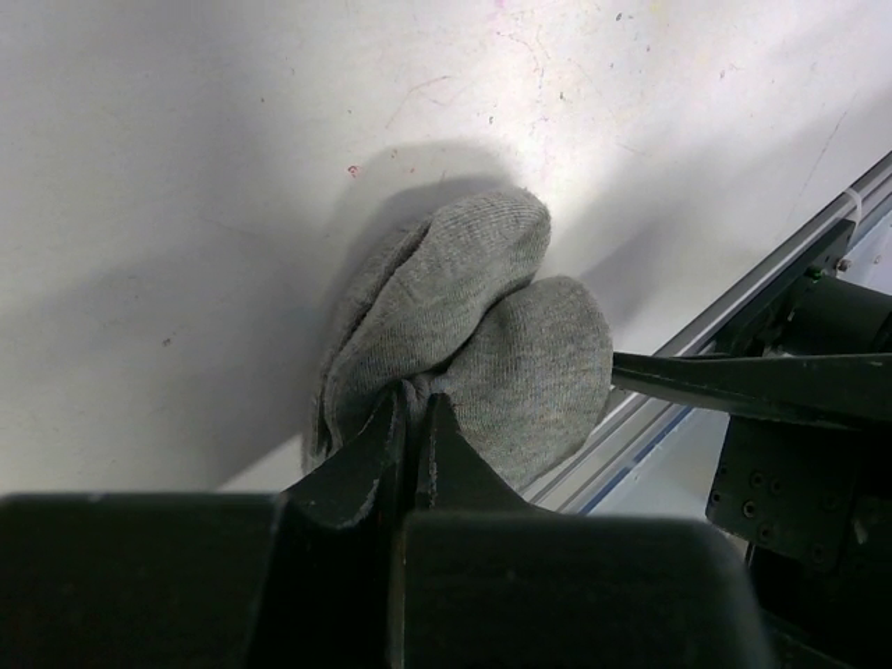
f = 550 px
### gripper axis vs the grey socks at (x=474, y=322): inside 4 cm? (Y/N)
Y.

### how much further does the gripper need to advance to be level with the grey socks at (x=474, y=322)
Along the gripper's pointing direction, the grey socks at (x=474, y=322) lies ahead of the fingertips by 0.9 in.

